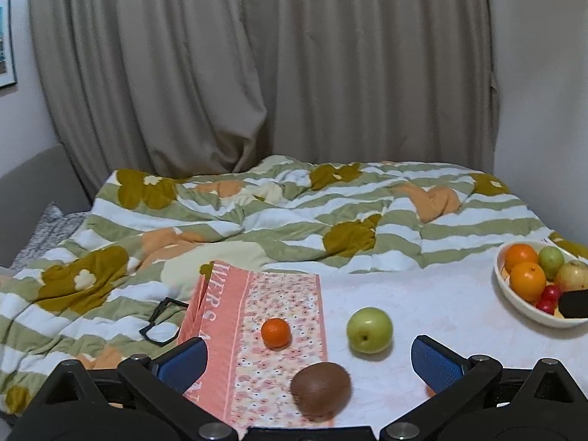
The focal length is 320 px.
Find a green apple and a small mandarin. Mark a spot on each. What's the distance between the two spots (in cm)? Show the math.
Green apple: at (370, 329), depth ≈ 34.3 cm
Small mandarin: at (276, 332), depth ≈ 37.4 cm
Offset in the image plane ≈ 10.7 cm
Depth offset = 37.4 - 34.3 = 3.1 cm
Straight-line distance = sqrt(offset in the image plane^2 + depth offset^2) = sqrt(10.7^2 + 3.1^2) = 11.1 cm
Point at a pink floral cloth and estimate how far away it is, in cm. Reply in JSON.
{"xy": [283, 294], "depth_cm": 46.2}
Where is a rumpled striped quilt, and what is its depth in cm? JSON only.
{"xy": [266, 213], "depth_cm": 99.0}
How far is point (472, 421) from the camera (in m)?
0.06
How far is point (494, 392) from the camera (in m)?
0.08
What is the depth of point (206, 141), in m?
1.30
